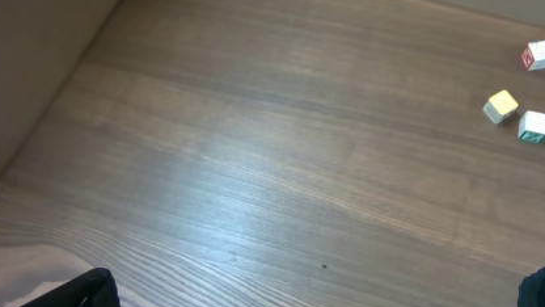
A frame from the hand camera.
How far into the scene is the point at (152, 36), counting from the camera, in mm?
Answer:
Depth: 731 mm.
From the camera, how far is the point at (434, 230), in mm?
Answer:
It's 529 mm away.
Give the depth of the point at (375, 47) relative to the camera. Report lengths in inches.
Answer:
I'd estimate 25.6 in.
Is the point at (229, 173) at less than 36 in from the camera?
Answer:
yep
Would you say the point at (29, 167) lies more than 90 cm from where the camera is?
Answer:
nope
